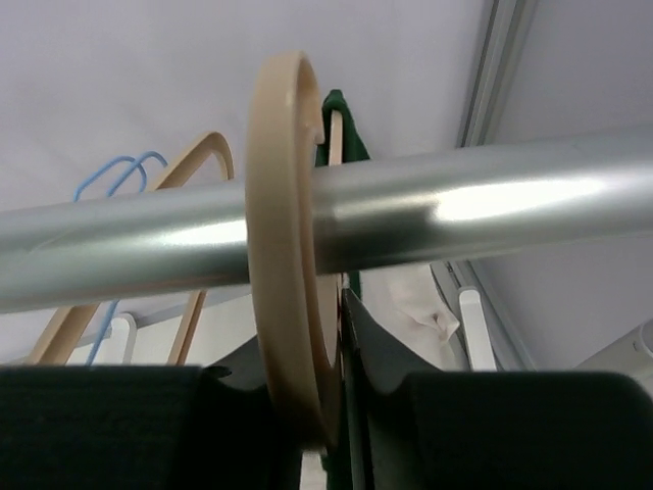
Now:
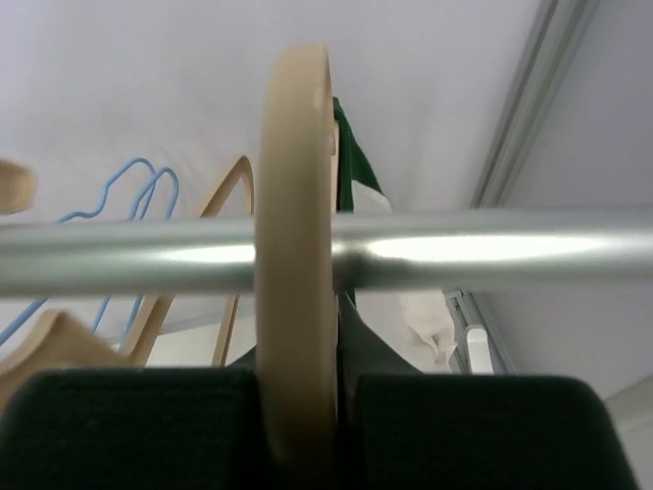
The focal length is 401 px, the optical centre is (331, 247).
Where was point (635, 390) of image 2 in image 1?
[611, 352]
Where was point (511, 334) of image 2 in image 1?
[506, 292]
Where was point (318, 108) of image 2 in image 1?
moved
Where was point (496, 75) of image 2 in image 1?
[459, 15]
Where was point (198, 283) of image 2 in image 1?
moved
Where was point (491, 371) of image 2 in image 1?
[487, 334]
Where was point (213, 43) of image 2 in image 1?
[133, 13]
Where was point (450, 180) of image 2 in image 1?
[426, 137]
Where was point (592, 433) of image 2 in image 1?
on the gripper
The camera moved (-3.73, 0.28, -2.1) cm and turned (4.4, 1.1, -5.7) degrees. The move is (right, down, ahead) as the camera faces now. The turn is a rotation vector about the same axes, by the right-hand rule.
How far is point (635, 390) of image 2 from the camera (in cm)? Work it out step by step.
Match in image 1: (611, 352)
Lens distortion: small
With the camera's turn undone = (611, 352) rotated by (-4.4, -1.1, 5.7) degrees = (593, 412)
Shift in x = 593 - 635 = -42 px
Pixels from centre = 593 - 331 = 262 px
Depth = (focal length · move right - pixels from centre · move ahead) / shift = (401 · (-3.73) - 262 · (-2.1)) / (-42) = (-1495.73 - (-550.2)) / (-42) = -945.53 / (-42) = 22.5 cm
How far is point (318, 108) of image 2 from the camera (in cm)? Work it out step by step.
Match in image 1: it moved, so can't triangulate
Estimated depth ≈ 6.4 cm
